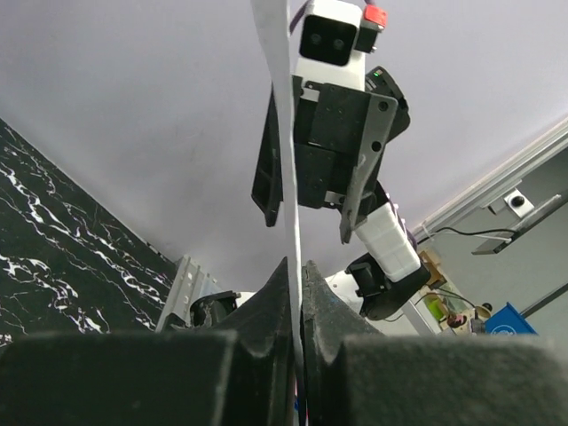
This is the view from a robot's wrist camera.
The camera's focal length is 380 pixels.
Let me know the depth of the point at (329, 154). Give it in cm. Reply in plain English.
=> From the viewpoint of this photo, the point at (329, 154) is 31 cm away.
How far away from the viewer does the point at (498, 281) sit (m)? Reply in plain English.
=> The camera is separated from the point at (498, 281) by 3.29 m.
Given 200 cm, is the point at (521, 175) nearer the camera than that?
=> yes
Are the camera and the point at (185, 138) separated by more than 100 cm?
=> no
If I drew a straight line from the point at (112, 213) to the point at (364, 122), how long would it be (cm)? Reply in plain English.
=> Measured point to point, the point at (112, 213) and the point at (364, 122) are 66 cm apart.
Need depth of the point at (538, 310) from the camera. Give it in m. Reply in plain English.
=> From the viewpoint of this photo, the point at (538, 310) is 2.94 m away.
